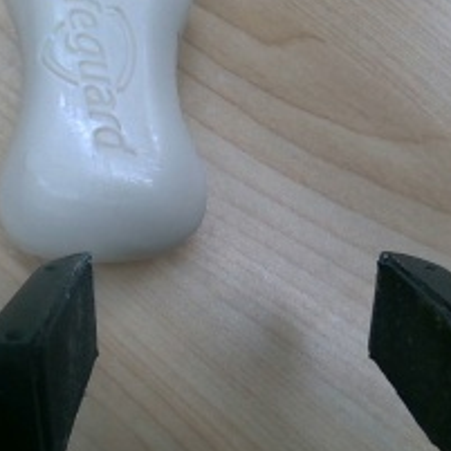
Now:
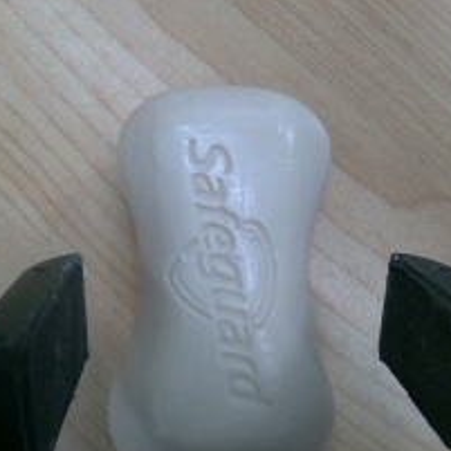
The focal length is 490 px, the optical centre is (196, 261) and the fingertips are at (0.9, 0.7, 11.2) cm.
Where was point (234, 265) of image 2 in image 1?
[97, 41]
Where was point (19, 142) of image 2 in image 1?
out of view
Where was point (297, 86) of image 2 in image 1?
out of view
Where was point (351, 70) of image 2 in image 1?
out of view
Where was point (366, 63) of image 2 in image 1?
out of view
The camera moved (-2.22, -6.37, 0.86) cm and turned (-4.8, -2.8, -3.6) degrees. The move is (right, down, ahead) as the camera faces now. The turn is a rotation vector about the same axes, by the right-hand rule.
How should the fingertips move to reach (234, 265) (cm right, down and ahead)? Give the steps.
Same point in image 1: (97, 41)
Lens distortion: small
With the camera's turn undone = (97, 41) rotated by (4.8, 2.8, 3.6) degrees = (134, -14)
Parallax in y = -14 − 265 = -279 px
Pixels from centre = -14 − 261 = -275 px
Depth = (focal length × move down − pixels from centre × move ahead) / parallax = (490 × (-6.37) − (-275) × 0.86) / (-279) = (-3121.3 − (-236.5)) / (-279) = -2884.8 / (-279) = 10.3 cm
Right of the camera = (x − centre x) × depth / focal length = (234 − 196) × 10.3 / 490 = 0.8 cm
Down from the camera = (y − centre y) × depth / focal length = (265 − 261) × 10.3 / 490 = 0.1 cm
Offset = (right, down, depth) − fingertips = (0.8, 0.1, 10.3) − (0.9, 0.7, 11.2) = (-0.1, -0.6, -0.9) cm
If I closed now, would that point be between the fingertips? yes
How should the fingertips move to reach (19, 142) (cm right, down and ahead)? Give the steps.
Same point in image 1: out of view, so can't triangulate
Depth by eye ≈ 13.6 cm
Right of the camera = (x − centre x) × depth / focal length = (19 − 196) × 13.6 / 490 = -4.9 cm
Down from the camera = (y − centre y) × depth / focal length = (142 − 261) × 13.6 / 490 = -3.3 cm
Offset = (right, down, depth) − fingertips = (-4.9, -3.3, 13.6) − (0.9, 0.7, 11.2) = (-5.8, -4.0, 2.4) cm
If I closed now, would that point be between the fingertips? no
